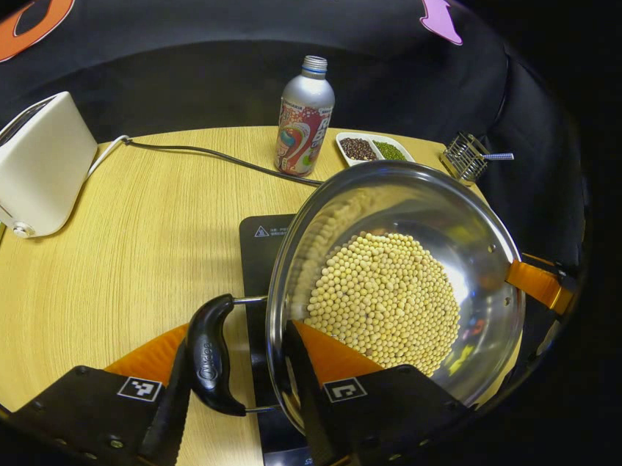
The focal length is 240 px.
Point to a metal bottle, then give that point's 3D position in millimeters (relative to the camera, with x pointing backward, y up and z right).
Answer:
(305, 118), at (-239, 147, 1)

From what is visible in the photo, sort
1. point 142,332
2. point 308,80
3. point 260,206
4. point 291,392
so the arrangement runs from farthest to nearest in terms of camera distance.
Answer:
point 260,206 > point 308,80 > point 142,332 > point 291,392

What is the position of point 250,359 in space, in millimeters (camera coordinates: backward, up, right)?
(-184, -135, -49)

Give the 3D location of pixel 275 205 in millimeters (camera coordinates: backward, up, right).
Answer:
(-291, 39, -44)

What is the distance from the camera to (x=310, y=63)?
196 mm

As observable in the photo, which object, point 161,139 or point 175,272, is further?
point 161,139

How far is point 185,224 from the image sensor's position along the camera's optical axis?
0.244 m

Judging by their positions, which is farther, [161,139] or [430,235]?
[161,139]

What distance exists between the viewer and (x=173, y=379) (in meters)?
0.068

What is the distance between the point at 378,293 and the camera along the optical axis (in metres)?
0.201

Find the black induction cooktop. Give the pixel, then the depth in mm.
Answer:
[263, 239], 227 mm

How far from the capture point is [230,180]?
295 millimetres

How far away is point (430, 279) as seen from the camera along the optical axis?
0.743 feet

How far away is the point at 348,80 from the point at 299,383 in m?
0.582

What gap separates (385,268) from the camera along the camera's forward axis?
21.7cm

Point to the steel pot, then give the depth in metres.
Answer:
[406,283], 0.215 metres

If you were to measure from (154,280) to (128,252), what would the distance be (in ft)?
0.175

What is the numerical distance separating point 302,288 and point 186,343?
0.330 ft

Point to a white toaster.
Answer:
(31,166)

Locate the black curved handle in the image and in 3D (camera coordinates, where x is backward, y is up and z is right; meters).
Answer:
(210, 353), at (-0.098, -0.071, -0.047)

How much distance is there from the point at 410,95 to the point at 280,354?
673 millimetres

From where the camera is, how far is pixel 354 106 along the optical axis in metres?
0.481
